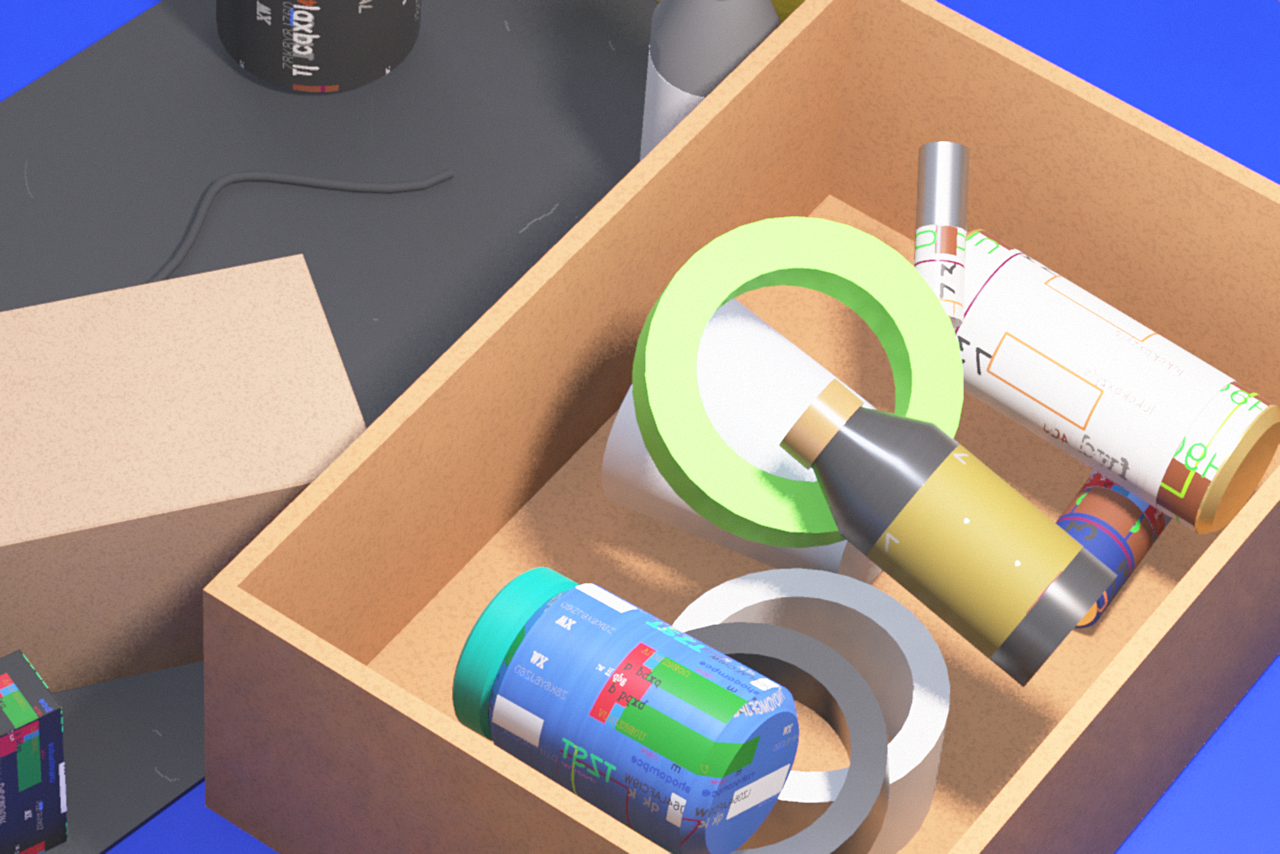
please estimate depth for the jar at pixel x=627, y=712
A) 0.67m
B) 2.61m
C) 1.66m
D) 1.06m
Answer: C
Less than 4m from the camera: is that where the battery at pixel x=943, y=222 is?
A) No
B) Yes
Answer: B
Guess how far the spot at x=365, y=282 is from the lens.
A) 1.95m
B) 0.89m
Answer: A
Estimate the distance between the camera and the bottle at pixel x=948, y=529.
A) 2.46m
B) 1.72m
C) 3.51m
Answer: B
